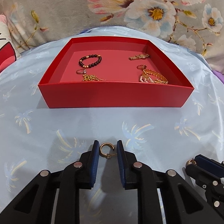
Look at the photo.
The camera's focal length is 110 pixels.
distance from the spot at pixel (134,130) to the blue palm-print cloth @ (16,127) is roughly 0.183 metres
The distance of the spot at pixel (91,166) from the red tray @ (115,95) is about 0.100 metres.
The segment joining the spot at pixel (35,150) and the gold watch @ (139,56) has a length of 0.323 metres.
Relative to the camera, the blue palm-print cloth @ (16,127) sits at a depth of 0.129 metres.
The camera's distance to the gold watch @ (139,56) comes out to 0.287 metres.
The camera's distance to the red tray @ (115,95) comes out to 0.151 metres.
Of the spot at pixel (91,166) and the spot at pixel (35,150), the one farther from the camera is the spot at pixel (35,150).
